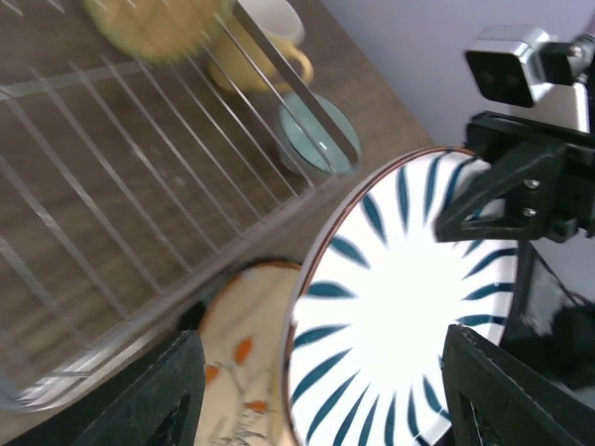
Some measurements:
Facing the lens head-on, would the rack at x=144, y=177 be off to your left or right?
Right
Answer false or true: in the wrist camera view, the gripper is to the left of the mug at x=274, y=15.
False
